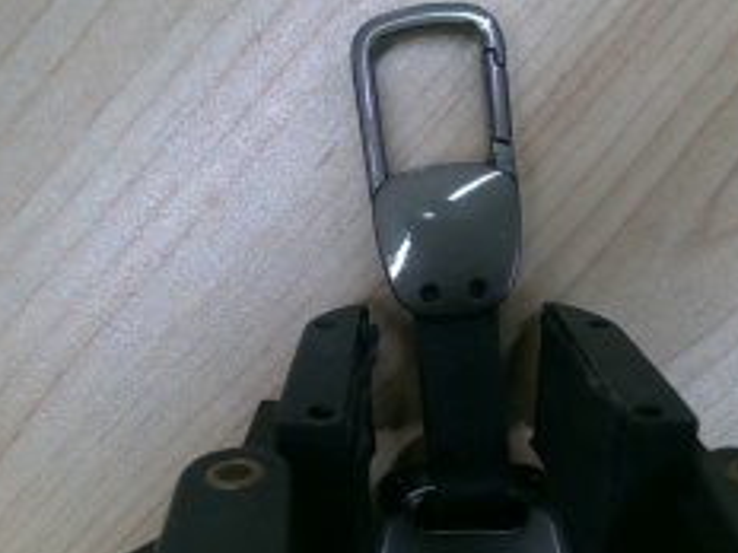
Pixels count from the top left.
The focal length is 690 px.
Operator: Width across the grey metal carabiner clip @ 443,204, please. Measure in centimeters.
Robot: 2
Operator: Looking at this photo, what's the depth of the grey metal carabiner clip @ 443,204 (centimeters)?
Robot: 8
